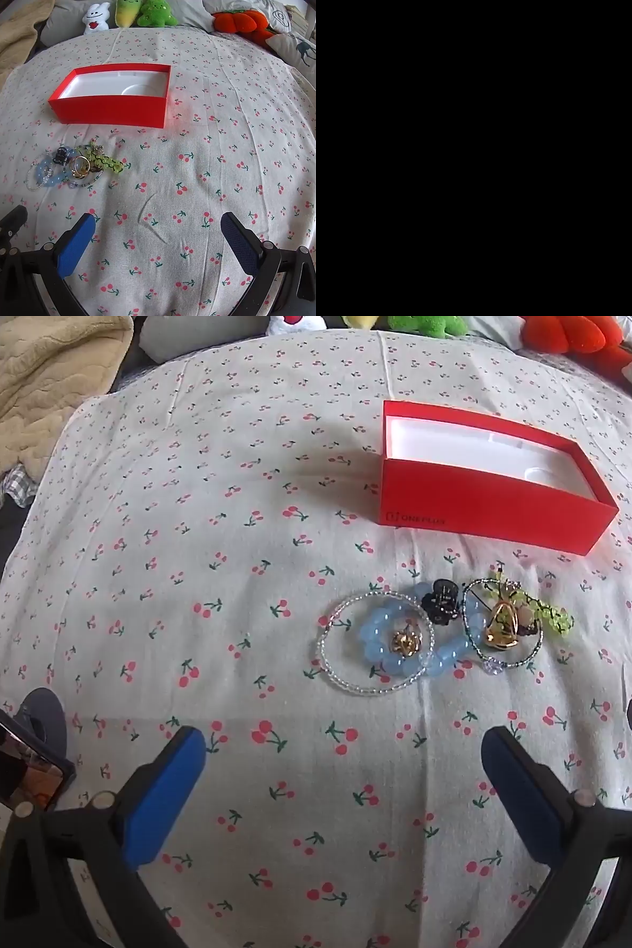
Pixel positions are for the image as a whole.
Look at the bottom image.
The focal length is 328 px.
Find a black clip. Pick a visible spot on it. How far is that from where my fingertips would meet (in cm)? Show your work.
Where the fingertips would meet: at (340, 722), depth ≈ 13.1 cm
Black clip: at (438, 607), depth ≈ 17.7 cm
Forward = object depth − fingertip depth = 17.7 − 13.1 = 4.6 cm
Right of the fingertips ≈ 5.5 cm
Down from the fingertips ≈ -5.2 cm
Straight-line distance = √(forward² + right² + down²) = √(4.6² + 5.5² + (-5.2)²) = 8.9 cm
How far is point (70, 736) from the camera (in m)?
0.171
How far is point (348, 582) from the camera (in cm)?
19.5
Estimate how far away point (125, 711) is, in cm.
16.7
